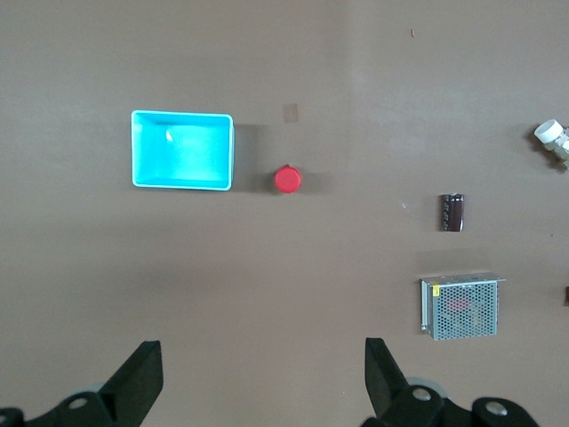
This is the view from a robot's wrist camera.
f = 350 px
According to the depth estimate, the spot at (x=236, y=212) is 58.3 centimetres from the camera.
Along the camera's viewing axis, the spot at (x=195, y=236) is 58.8 centimetres out.
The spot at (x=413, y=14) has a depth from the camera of 53.8 centimetres.
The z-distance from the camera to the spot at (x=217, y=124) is 54.4 centimetres.
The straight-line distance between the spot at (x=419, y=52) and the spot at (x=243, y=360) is 60.5 centimetres.
